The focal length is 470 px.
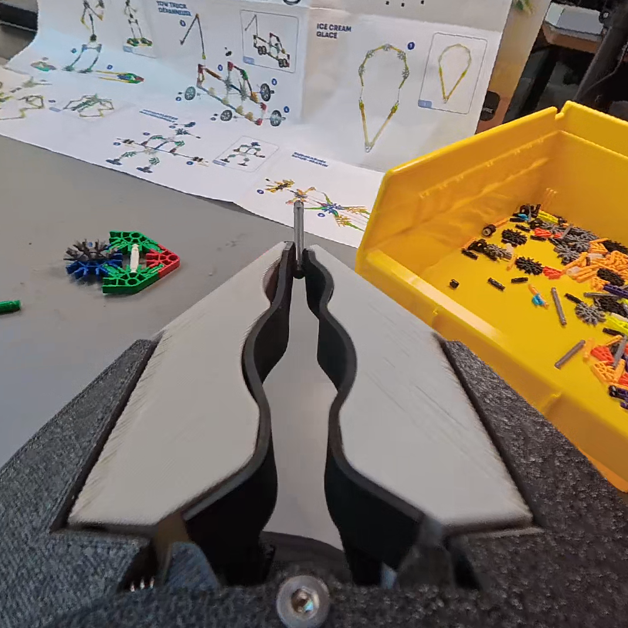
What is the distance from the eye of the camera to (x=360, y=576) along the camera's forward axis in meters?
0.199

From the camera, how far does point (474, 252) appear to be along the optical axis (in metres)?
0.413

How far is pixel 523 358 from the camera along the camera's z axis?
25.4cm

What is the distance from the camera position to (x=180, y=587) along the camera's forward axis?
2.24 inches

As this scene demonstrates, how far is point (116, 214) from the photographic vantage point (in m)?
0.377

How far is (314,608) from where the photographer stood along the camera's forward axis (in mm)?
53

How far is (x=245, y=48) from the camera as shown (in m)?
0.500

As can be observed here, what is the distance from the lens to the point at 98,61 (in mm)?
566

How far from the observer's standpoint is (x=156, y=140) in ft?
1.568
